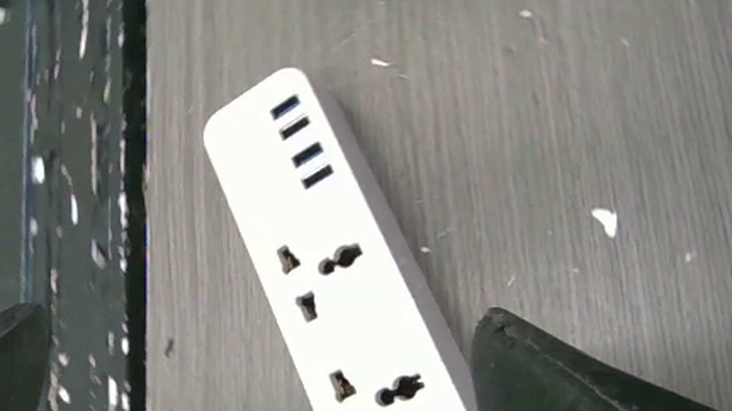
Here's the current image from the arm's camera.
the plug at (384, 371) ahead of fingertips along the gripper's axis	0.040 m
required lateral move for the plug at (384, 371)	Right
